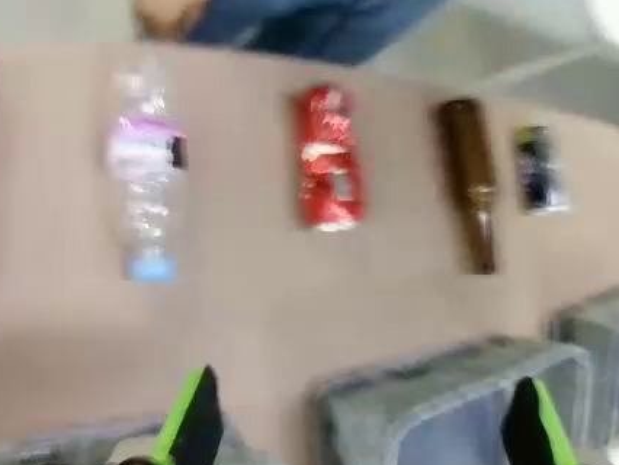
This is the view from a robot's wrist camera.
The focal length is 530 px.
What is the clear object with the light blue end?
a plastic bottle
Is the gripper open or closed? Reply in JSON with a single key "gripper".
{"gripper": "open"}
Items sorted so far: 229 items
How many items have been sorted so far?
So far, 229 items have been sorted.
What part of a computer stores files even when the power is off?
the hard drive or SSD
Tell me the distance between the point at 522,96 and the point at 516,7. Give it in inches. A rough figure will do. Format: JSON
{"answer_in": 19}
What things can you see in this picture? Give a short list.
plastic bottle, red can, brown bottle, small dark item, grey bins
